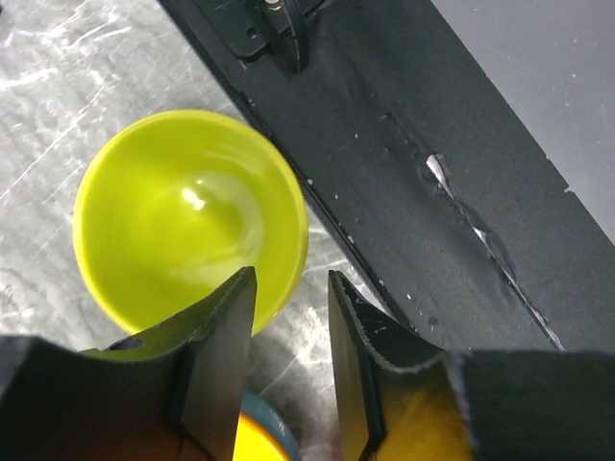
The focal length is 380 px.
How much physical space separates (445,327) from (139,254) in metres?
0.18

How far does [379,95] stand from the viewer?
21.2cm

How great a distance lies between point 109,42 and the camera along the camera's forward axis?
9.03 inches

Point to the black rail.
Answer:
[404,192]

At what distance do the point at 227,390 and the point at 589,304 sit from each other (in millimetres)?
209

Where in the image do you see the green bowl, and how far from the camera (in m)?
(183,211), 0.216 m

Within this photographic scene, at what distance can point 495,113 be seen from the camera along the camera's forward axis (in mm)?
206

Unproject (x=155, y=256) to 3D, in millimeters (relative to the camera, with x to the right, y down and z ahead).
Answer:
(-84, 13, 209)

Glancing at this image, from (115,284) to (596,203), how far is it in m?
0.26

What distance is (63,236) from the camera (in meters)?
0.24

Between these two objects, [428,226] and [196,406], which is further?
[428,226]

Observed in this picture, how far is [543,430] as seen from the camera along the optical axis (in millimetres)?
29

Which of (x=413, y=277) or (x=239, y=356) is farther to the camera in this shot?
(x=413, y=277)

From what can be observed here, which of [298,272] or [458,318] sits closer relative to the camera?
[298,272]

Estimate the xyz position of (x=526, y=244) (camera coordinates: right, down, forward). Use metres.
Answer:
(0.123, 0.006, 0.209)

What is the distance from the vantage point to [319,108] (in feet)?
0.71

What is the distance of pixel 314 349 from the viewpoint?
0.23 m

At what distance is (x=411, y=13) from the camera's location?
0.21 meters

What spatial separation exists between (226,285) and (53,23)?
0.747ft
